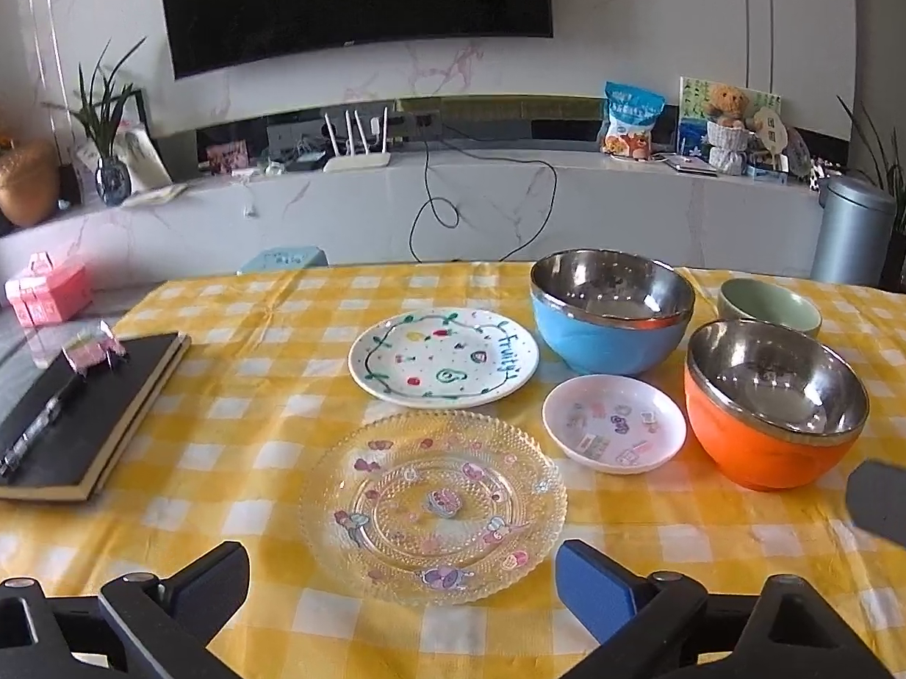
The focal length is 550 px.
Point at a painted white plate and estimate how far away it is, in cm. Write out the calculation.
Position in the image: (443, 356)
Opposite edges: (347, 358), (539, 358)
Size in the image = 539 − 347 = 192 px
True size ≈ 14.9 cm
Distance = focal length × true size / size in the image = 550 × 14.9 / 192 = 42.7 cm
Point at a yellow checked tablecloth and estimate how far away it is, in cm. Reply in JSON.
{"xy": [267, 310], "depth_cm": 54.7}
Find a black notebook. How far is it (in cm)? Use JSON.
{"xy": [77, 414], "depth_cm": 38.8}
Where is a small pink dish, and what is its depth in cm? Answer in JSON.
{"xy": [613, 422], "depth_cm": 35.6}
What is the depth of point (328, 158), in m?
1.627
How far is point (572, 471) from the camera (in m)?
0.329
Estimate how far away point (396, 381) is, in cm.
41.3
